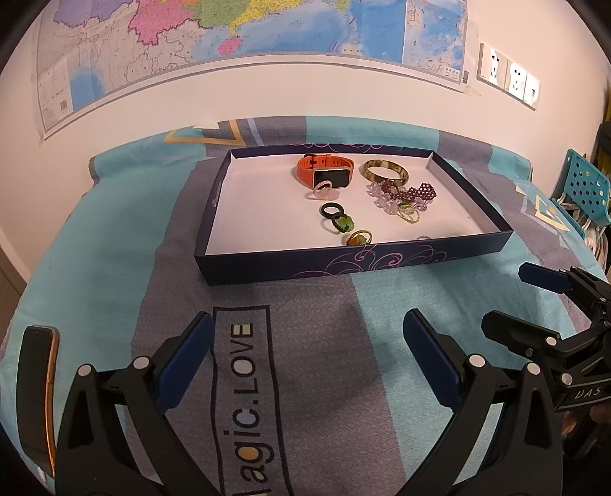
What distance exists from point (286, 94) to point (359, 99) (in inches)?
4.81

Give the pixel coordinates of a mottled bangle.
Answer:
(382, 177)

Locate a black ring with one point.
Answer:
[323,211]

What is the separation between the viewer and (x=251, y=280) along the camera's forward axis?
0.17 meters

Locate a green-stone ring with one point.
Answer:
(346,223)

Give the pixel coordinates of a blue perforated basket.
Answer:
[588,187]

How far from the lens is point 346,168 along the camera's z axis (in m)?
0.24

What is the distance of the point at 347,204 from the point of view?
239 mm

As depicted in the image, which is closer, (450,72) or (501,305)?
(501,305)

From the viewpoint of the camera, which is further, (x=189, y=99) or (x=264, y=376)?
(x=189, y=99)

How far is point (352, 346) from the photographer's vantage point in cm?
13.8

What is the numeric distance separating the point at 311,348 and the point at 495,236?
19.8cm

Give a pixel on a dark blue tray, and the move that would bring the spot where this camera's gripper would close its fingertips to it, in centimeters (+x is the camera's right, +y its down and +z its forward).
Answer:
[344, 261], offset (2.6, -2.4, 3.4)

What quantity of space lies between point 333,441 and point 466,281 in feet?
0.55

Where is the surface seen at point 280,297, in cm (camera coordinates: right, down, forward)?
(-1.9, 3.6, 16.2)

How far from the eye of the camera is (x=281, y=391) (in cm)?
11.6

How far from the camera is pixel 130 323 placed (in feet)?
0.44

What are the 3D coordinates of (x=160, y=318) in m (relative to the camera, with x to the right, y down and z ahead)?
(-0.107, 0.052, 0.141)

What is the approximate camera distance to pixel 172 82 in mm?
265

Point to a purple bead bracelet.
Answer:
[416,193]

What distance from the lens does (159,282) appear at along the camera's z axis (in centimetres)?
16.3

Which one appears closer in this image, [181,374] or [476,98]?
[181,374]

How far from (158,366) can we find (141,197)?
284 millimetres
